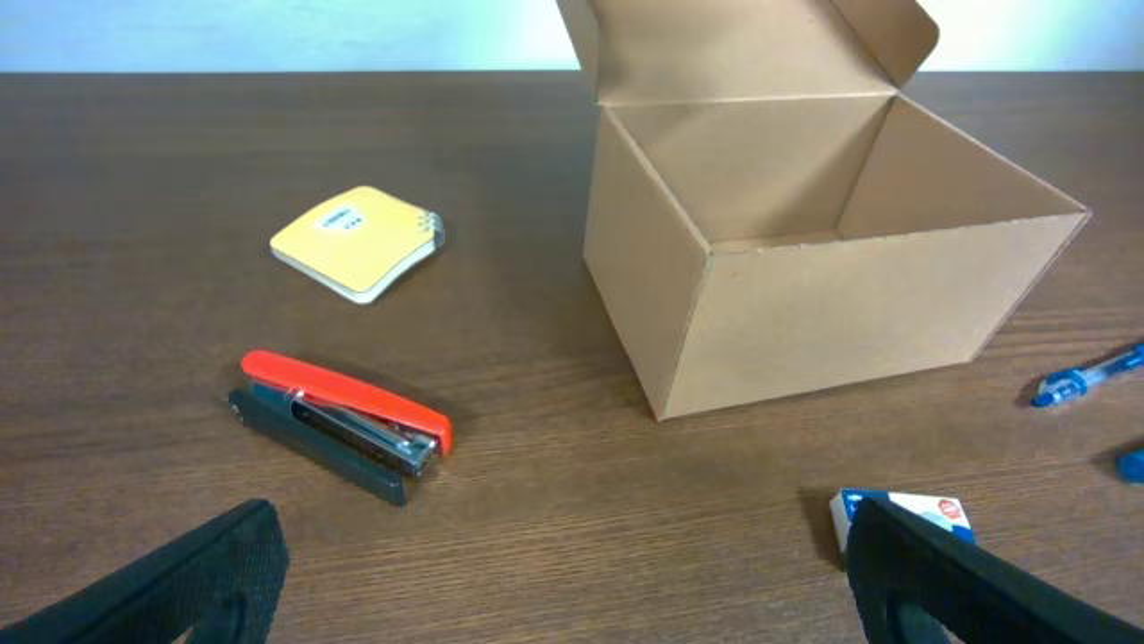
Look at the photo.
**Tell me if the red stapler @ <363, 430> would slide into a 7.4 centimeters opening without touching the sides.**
Yes

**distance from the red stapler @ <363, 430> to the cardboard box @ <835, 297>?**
Just about 21.2 centimeters.

